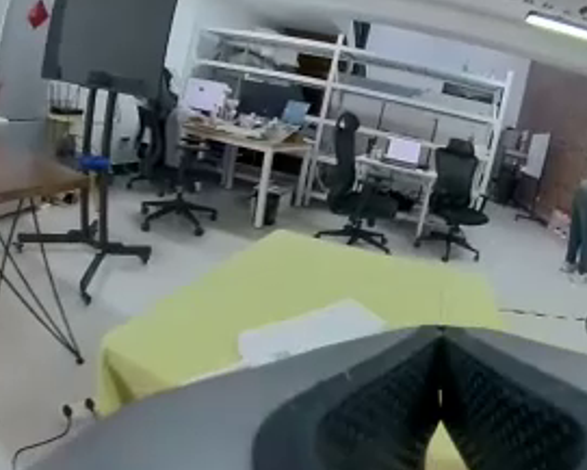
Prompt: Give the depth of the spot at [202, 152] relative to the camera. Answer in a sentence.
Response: Seen from the camera, the spot at [202, 152] lies at a depth of 350cm.

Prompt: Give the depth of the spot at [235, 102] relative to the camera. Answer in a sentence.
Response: Seen from the camera, the spot at [235, 102] lies at a depth of 344cm.

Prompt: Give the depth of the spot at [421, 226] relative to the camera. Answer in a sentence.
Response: Seen from the camera, the spot at [421, 226] lies at a depth of 295cm.

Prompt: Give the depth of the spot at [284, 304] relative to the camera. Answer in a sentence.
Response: Seen from the camera, the spot at [284, 304] lies at a depth of 61cm.

